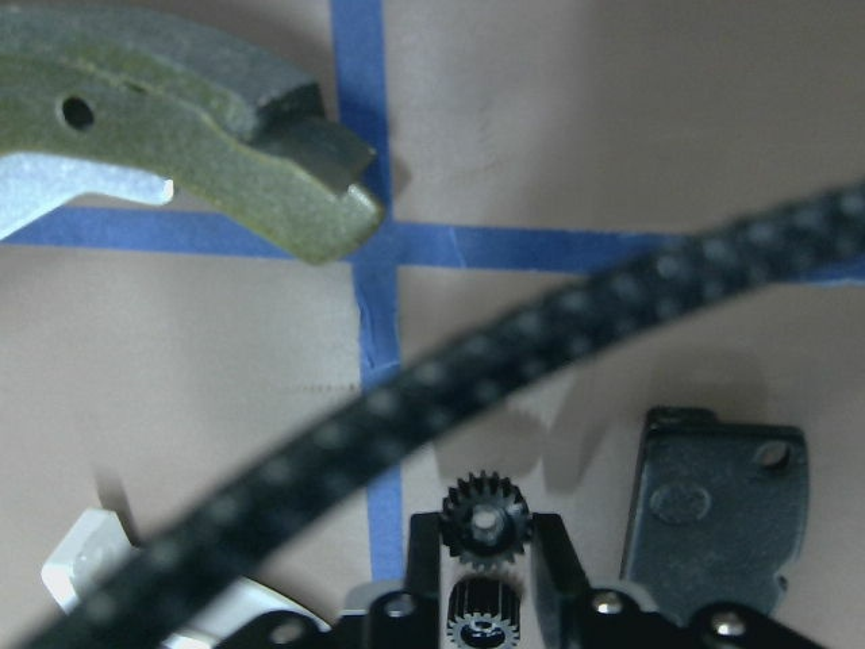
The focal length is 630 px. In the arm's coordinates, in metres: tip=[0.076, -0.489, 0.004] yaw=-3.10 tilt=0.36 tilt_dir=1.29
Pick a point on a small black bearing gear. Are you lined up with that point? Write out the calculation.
Small black bearing gear: at (485, 511)
Going straight down, the gripper lands at: (484, 551)
Offset right in the picture: about 0.001 m
Offset up in the picture: about 0.016 m
Picture right, in the arm's axes = (cos(yaw), sin(yaw)) = (cos(-3.10), sin(-3.10)) = (-0.999, -0.042)
Picture up, in the arm's axes = (-sin(yaw), cos(yaw)) = (0.042, -0.999)
Move = offset right * picture right + offset up * picture up = 0.001 * (-0.999, -0.042) + 0.016 * (0.042, -0.999) = (0.000, -0.016) m
Goal = tip + move = (0.076, -0.489) + (0.000, -0.016) = (0.076, -0.505) m
Length of the move = sqrt(0.000^2 + (-0.016)^2) = 0.016 m
Lined up (within 0.02 m)? 0.016 < 0.02, so yes
